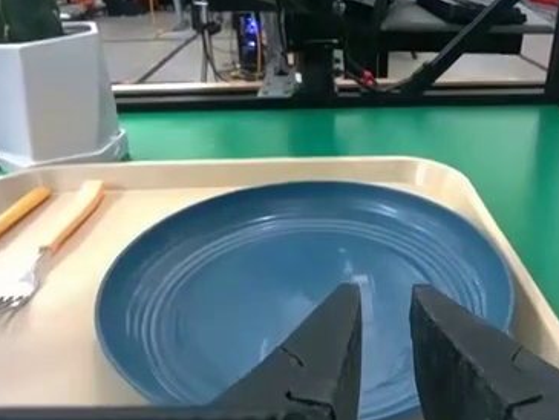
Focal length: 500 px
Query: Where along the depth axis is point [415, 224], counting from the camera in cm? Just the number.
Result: 44.0
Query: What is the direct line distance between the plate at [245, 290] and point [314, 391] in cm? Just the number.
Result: 35.5
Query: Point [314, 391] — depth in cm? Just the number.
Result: 6.1
